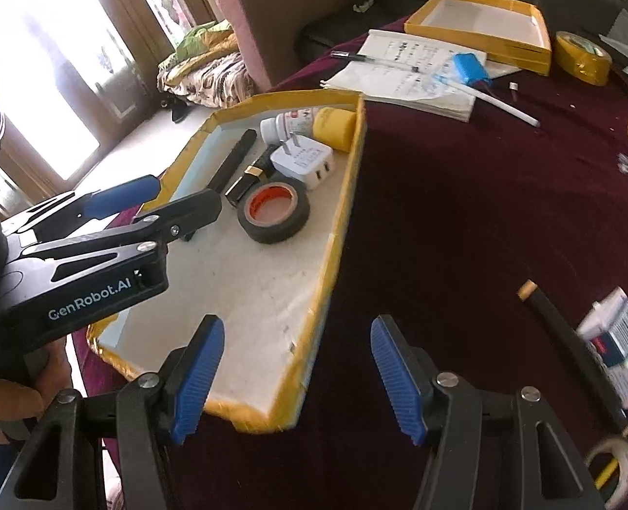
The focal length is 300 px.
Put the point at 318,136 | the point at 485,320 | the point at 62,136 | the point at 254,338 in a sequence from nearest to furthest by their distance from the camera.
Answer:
1. the point at 485,320
2. the point at 254,338
3. the point at 318,136
4. the point at 62,136

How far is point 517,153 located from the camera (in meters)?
0.23

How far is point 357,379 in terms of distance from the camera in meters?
0.18

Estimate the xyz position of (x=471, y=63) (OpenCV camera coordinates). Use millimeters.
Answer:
(203, -237, 282)

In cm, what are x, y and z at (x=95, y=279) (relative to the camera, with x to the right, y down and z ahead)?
(-7.3, 0.9, 8.1)

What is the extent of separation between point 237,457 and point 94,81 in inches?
124.35

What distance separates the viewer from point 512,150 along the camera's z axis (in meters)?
0.23

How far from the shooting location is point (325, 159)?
24.8 cm

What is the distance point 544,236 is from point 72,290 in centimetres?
28.5

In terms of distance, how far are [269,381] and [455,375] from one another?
0.14 metres

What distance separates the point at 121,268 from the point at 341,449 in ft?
0.51

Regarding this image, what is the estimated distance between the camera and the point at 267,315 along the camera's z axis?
21.2cm

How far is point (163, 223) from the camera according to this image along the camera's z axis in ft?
0.40

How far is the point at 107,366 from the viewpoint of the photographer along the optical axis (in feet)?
0.71

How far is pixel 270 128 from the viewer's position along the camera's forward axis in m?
0.28

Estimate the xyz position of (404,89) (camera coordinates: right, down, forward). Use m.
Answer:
(0.110, -0.195, 0.306)

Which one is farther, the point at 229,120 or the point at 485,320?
the point at 229,120

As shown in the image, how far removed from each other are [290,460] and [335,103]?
306 mm

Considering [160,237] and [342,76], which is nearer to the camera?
[160,237]

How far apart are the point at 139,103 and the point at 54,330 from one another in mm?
3175

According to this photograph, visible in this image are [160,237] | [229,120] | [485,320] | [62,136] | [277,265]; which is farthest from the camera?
[62,136]

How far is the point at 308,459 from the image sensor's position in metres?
0.15

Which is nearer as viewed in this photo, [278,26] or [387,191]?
[387,191]
